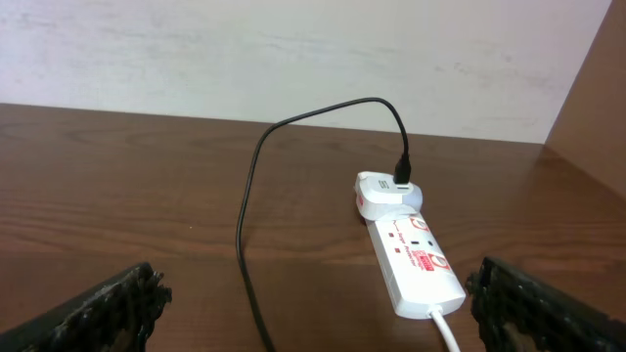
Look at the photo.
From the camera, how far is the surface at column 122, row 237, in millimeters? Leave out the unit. 322
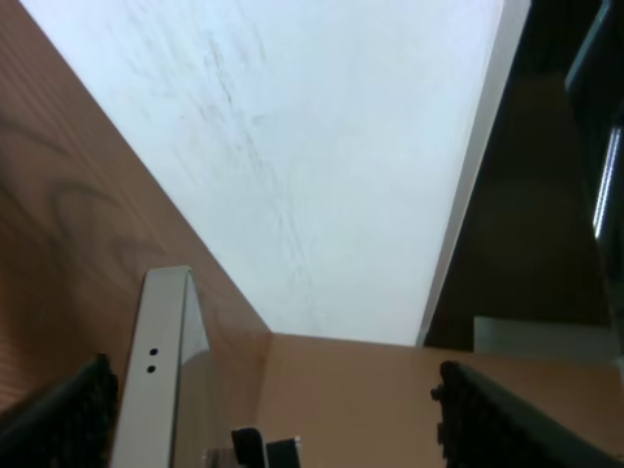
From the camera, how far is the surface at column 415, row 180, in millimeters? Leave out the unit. 472
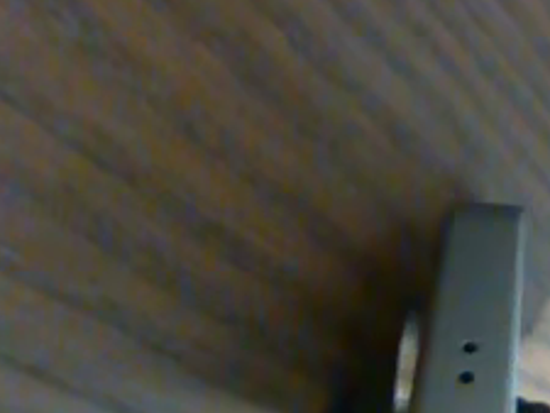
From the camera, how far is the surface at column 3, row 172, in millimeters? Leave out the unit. 68
